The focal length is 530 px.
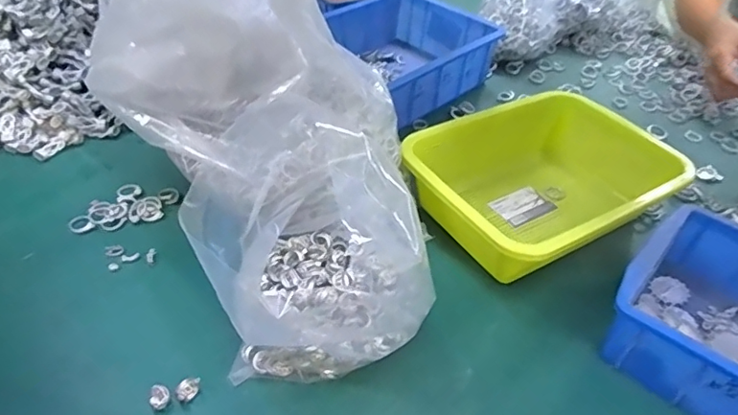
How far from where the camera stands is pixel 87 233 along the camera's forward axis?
516 millimetres

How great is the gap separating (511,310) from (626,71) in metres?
0.542

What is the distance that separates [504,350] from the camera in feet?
1.498

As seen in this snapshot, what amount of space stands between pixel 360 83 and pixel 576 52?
0.544 meters

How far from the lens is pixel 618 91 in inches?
31.67

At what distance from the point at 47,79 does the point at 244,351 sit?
443mm

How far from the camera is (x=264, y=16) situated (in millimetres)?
381

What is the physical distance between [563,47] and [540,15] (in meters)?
0.096

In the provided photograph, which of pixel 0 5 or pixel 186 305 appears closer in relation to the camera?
pixel 186 305

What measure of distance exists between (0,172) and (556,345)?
59.6cm

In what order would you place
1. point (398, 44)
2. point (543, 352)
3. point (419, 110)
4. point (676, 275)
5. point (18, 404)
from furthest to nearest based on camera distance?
point (398, 44) → point (419, 110) → point (676, 275) → point (543, 352) → point (18, 404)

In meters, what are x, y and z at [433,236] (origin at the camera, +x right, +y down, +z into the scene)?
(0.066, 0.030, 0.548)

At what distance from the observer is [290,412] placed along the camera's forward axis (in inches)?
15.82

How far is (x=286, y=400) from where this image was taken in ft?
1.338

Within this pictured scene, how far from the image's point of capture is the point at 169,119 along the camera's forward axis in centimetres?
45.3

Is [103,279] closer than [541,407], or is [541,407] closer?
[541,407]

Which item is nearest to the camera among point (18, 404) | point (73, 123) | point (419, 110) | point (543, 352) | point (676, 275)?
point (18, 404)

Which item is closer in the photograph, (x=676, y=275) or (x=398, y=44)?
(x=676, y=275)

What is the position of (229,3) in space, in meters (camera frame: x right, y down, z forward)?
(-0.098, -0.143, 0.374)

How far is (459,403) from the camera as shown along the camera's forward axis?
1.363 ft

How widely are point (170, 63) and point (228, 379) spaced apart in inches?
9.95

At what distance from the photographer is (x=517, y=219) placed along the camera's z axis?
22.56 inches

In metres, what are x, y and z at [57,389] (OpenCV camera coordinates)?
(-0.237, 0.138, 0.399)
